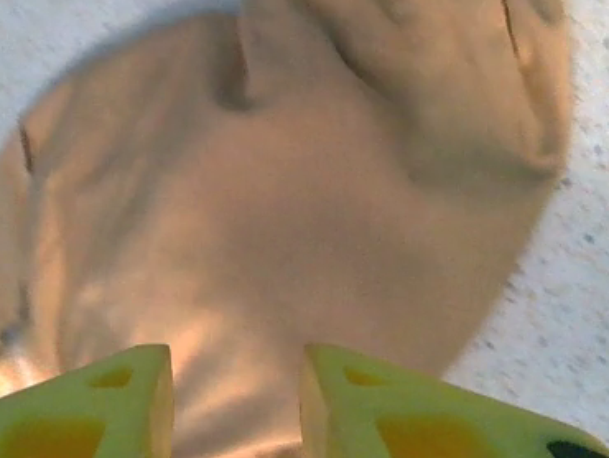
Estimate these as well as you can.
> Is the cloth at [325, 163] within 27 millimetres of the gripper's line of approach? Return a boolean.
False
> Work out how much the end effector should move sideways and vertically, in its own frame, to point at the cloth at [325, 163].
35 millimetres to the right / 43 millimetres down
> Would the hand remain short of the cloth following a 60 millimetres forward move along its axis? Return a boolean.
True
